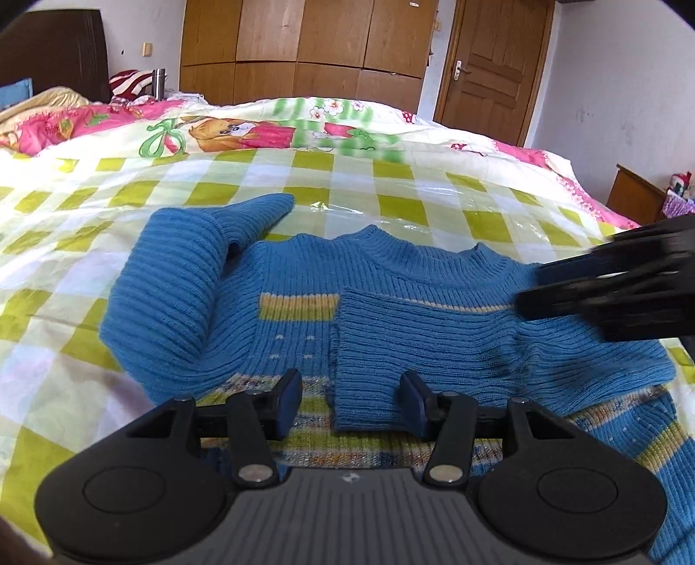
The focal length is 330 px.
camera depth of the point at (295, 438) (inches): 6
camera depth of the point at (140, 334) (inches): 5
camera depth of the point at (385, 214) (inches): 14
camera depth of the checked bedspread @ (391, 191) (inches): 15
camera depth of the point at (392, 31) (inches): 60
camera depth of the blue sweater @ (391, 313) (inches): 8
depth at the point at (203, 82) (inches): 66
